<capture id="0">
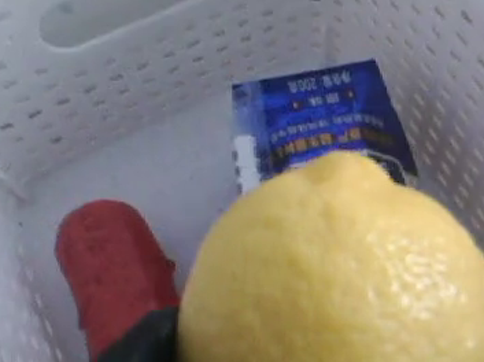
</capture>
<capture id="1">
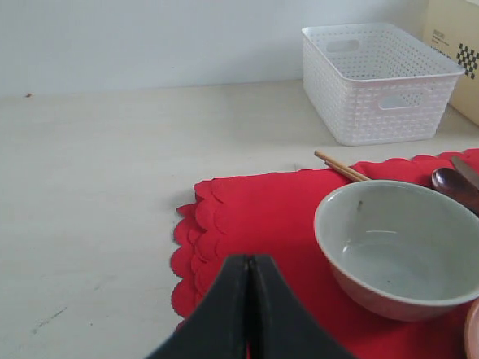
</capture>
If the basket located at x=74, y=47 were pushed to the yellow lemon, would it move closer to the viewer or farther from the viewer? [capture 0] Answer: closer
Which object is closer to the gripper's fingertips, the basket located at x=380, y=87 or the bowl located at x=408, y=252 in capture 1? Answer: the bowl
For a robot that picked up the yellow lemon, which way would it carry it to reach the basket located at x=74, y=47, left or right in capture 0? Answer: left
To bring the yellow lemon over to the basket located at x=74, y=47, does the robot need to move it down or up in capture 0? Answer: up
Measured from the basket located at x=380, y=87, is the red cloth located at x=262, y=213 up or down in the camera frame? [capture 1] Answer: down
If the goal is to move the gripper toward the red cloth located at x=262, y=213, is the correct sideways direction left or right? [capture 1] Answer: right
